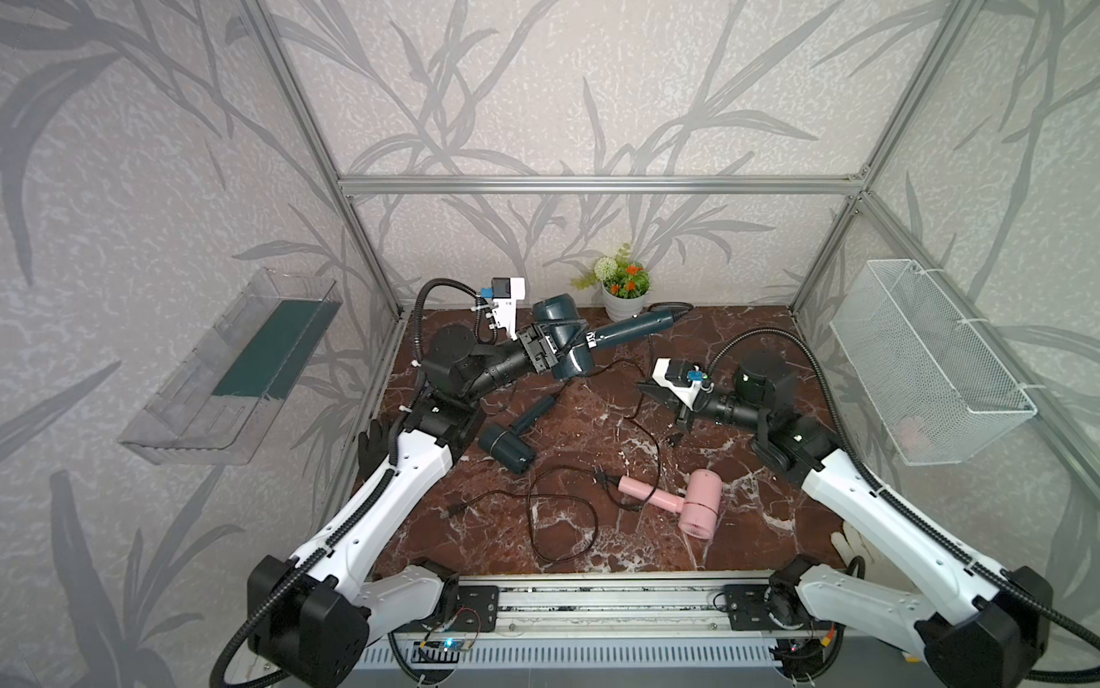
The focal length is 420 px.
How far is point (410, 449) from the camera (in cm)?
50.5
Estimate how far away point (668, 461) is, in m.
0.93
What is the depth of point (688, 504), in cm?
82.7
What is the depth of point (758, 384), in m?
0.54
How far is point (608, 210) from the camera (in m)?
1.04
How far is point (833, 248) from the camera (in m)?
1.08
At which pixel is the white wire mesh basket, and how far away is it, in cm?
(937, 390), 64.6 cm
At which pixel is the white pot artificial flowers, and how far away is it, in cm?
(625, 284), 107.7 cm
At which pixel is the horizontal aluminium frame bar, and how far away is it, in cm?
(843, 184), 95.1 cm
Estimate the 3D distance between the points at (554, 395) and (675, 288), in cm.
49.3
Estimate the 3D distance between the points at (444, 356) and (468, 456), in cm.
50.0
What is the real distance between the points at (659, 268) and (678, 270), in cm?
5.6
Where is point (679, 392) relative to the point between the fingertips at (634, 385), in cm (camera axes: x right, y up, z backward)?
4.9, 0.0, 9.9
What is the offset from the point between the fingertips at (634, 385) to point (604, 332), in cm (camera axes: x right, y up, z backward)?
-5.2, 8.4, 5.3
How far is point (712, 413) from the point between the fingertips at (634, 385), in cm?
13.1
